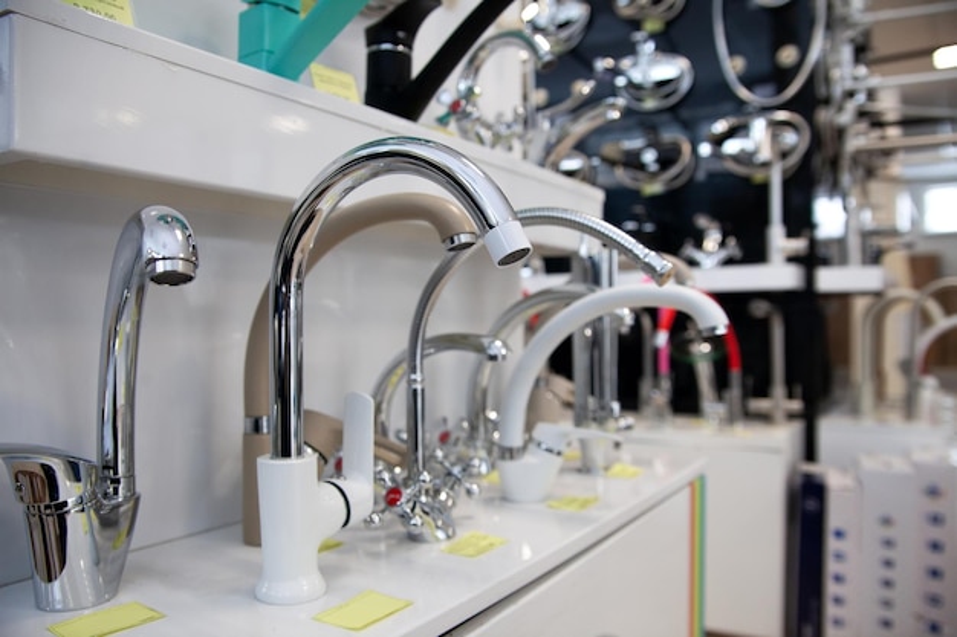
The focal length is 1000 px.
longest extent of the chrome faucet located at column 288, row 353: 31.9 centimetres
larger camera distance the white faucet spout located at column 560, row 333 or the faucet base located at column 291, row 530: The white faucet spout
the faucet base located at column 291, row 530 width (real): 5.2 centimetres
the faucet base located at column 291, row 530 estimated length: 9.5 centimetres
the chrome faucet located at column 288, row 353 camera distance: 66.1 centimetres
